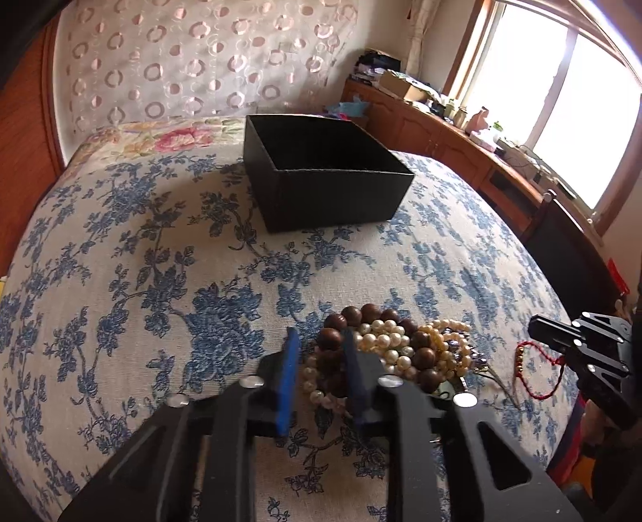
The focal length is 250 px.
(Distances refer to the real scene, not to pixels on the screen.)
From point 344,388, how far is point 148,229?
0.186 m

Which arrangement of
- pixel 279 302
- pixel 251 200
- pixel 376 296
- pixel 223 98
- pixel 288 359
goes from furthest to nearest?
pixel 223 98 → pixel 251 200 → pixel 376 296 → pixel 279 302 → pixel 288 359

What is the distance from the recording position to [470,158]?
3.505 feet

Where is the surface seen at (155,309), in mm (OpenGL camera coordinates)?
(-105, -23, -130)

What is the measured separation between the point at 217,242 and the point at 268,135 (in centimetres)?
13.8

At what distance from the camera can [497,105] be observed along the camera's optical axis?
1116 mm

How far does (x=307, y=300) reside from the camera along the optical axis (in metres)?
0.162

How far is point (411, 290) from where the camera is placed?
0.619 ft

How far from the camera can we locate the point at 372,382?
7.9cm

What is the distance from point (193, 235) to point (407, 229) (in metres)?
0.199

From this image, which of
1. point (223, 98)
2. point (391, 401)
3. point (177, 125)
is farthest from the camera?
point (223, 98)

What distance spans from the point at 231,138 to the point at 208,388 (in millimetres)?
1063

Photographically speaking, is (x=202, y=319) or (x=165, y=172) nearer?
(x=202, y=319)

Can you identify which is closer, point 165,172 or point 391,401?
point 391,401

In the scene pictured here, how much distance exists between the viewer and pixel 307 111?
1.810 meters

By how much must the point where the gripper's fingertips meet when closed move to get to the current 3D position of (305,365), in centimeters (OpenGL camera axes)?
(-0.9, -1.8, -0.4)

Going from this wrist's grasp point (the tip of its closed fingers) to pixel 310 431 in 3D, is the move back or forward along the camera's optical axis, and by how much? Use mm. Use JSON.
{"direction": "back", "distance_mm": 19}

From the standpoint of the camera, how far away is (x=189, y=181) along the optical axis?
212mm

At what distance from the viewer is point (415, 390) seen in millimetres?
72

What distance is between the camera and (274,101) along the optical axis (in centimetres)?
164.5

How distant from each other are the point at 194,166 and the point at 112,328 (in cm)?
19.5

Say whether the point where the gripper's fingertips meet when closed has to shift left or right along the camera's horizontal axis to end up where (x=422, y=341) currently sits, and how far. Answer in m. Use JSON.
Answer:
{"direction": "right", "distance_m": 0.060}

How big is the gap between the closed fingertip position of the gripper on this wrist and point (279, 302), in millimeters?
40

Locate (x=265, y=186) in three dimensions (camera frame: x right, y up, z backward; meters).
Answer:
(-0.041, 0.065, -0.174)

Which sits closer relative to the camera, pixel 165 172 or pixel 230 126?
pixel 165 172

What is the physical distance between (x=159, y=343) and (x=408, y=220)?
0.824 feet

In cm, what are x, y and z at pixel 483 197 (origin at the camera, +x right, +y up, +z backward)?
(90.1, 42.2, -110.8)
